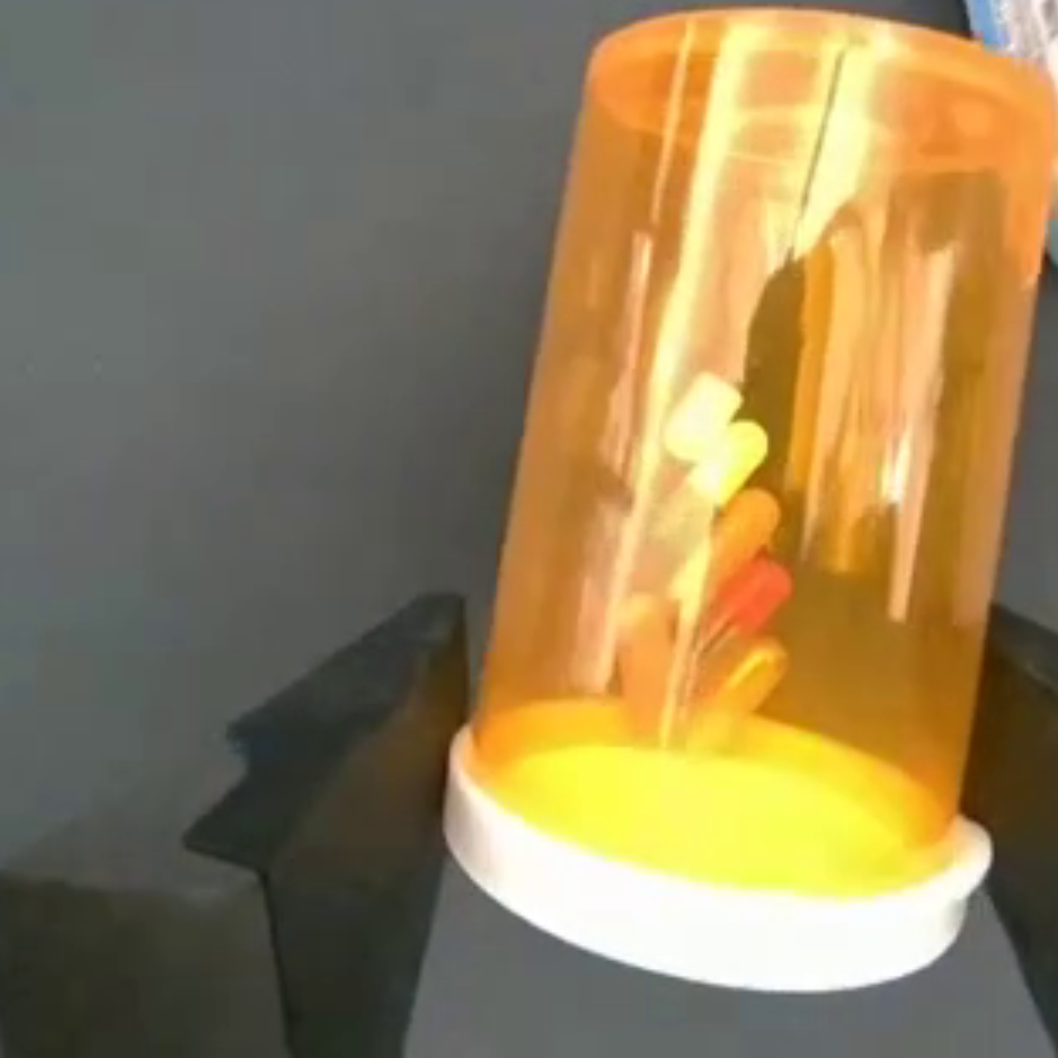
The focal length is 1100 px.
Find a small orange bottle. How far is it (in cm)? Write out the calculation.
Pixel: (708, 752)
Edge pixels: (701, 977), (814, 14)
Size in the image = √((814 − 701)² + (977 − 14)²) = 970 px
Actual size ≈ 6.7 cm
Depth = focal length × actual size / size in the image = 1100 × 6.7 / 970 = 7.6 cm
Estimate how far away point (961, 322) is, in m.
0.080
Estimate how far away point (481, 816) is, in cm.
8.1
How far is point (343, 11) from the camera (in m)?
0.120
